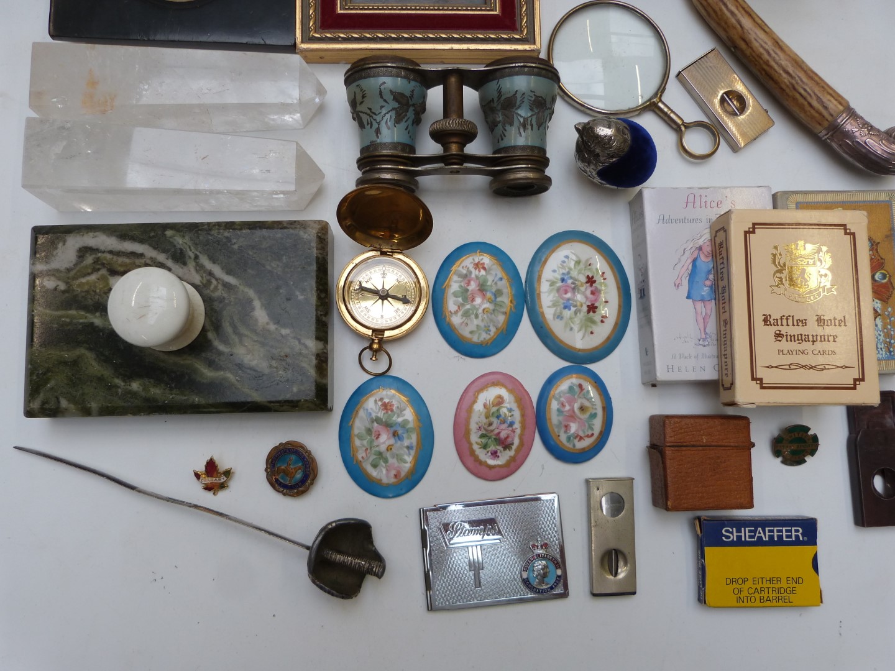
How long is the long pin shaft near column 160, row 496, as best you can tell in inches? Just the number.
5.7
To pick up the decorative playing card box near column 794, row 308, how wide is it across in inches? Just the number.
2.8
How far does the enamel opera glasses barrel near column 498, row 102 extend at its longest in inches? Just the number.
3.6
The brass pocket compass near column 384, row 266 length in inches? Just the number.
3.5
